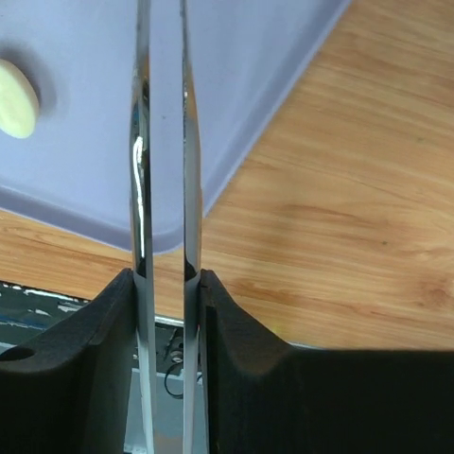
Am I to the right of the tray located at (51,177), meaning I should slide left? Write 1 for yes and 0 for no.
1
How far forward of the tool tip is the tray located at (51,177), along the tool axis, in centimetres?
10.3 cm
